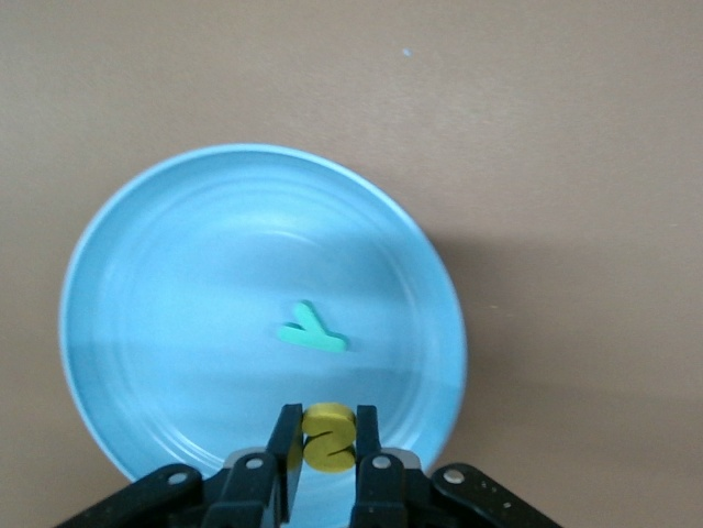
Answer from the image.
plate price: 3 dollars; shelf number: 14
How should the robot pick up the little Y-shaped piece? Pinch it gently by its stem with the fingertips, without pressing hard on what's underneath.
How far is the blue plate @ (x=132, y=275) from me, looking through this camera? 0.214 meters
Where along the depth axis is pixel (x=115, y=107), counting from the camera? 0.212 meters
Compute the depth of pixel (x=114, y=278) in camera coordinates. 0.213 meters
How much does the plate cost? 3 dollars
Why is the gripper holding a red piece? The piece it's holding is yellow.
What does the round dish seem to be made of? Plastic, by the look of it.
